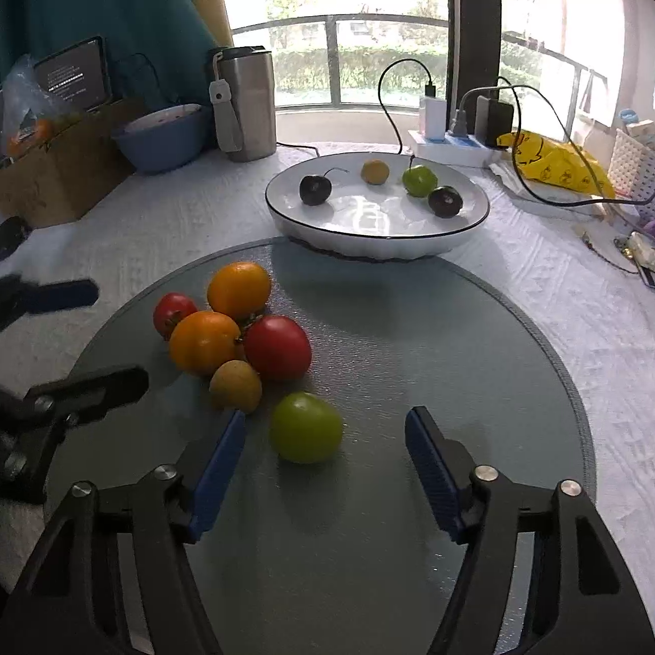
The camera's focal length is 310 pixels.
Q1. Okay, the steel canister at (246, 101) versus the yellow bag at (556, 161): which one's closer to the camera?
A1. the yellow bag

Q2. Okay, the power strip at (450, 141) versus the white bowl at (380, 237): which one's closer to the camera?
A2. the white bowl

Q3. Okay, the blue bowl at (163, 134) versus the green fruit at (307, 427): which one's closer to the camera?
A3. the green fruit

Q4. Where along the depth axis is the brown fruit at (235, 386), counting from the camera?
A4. 5.0 in

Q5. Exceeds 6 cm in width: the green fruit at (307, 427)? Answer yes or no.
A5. no

